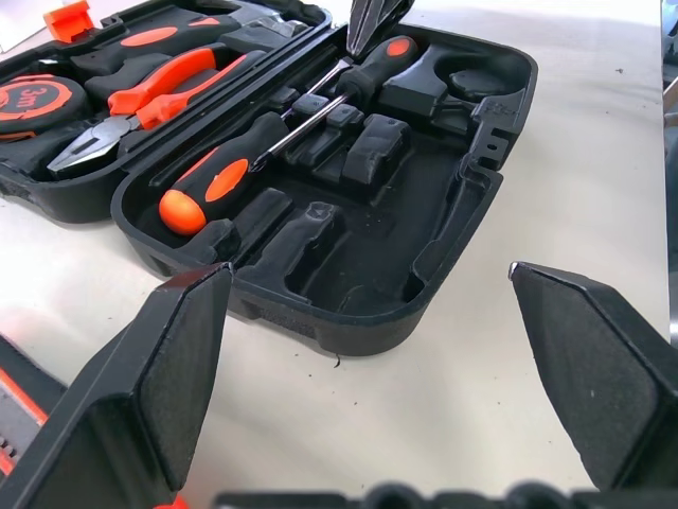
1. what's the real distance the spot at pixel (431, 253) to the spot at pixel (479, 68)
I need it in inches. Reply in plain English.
~7.0 in
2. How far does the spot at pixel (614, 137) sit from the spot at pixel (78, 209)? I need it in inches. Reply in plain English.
The distance is about 12.4 in.
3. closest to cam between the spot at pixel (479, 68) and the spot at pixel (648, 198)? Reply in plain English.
The spot at pixel (648, 198), by the look of it.
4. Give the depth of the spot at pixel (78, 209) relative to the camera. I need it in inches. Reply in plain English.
I'd estimate 7.8 in.
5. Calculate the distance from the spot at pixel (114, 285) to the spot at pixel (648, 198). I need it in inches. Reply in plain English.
It's about 11.0 in.
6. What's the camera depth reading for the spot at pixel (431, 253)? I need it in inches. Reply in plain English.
Close to 6.4 in.
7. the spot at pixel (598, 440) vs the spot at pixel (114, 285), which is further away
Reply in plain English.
the spot at pixel (114, 285)
